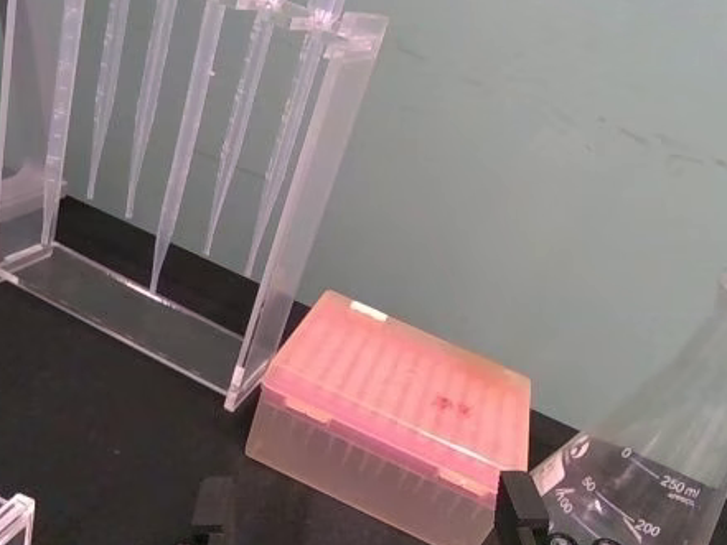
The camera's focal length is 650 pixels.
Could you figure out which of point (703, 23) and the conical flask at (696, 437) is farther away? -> I'd go with point (703, 23).
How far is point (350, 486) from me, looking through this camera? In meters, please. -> Point (350, 486) sits about 0.291 m away.
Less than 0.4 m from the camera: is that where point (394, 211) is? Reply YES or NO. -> NO.
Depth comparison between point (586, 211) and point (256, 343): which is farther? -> Point (586, 211).
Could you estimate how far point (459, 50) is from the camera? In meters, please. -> The camera is 0.634 m from point (459, 50).
